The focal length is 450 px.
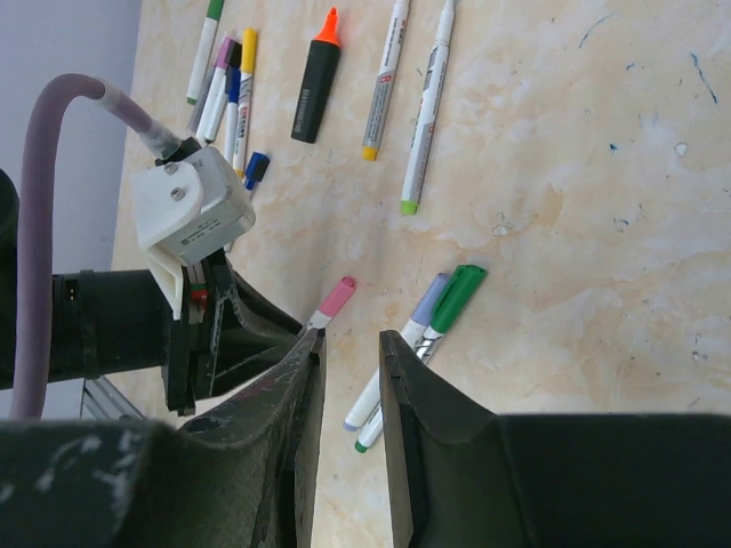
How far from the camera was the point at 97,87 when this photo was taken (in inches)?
6.64

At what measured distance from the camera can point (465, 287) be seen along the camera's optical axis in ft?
0.778

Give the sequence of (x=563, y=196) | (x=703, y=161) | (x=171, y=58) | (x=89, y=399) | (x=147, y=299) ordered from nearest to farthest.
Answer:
(x=703, y=161), (x=563, y=196), (x=147, y=299), (x=171, y=58), (x=89, y=399)

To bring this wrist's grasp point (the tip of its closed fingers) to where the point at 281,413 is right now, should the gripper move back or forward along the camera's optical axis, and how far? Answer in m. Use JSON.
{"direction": "back", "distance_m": 0.069}

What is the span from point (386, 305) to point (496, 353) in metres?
0.080

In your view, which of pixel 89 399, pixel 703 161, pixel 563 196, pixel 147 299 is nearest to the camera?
pixel 703 161

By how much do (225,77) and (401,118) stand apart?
0.800 feet

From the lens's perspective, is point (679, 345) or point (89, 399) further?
point (89, 399)

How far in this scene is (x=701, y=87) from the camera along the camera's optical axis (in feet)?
0.580

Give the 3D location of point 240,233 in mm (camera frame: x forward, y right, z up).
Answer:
(210, -59, 21)

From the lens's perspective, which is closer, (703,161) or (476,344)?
(703,161)

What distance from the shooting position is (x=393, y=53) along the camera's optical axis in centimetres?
28.8

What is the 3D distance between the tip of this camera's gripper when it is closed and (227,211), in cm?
8.8

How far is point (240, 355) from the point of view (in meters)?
0.285

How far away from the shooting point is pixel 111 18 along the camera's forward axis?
0.704 meters

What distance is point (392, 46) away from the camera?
287 millimetres

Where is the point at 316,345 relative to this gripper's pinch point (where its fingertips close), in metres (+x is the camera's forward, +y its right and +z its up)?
(-0.020, -0.010, 0.001)

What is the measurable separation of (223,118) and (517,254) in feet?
1.179

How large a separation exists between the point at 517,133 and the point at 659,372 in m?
0.131

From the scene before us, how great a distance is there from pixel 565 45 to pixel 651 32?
37mm

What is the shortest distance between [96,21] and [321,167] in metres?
0.609

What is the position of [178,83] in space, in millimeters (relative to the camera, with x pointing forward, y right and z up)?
(552, -232, 241)

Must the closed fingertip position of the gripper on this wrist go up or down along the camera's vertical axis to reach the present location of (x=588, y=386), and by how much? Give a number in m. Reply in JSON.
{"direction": "down", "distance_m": 0.029}

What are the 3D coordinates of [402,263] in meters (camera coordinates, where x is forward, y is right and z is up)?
(0.280, 0.023, 0.009)

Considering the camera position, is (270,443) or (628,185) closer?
(270,443)

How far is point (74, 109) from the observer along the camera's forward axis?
0.687 metres

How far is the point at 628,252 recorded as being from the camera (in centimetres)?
19.1
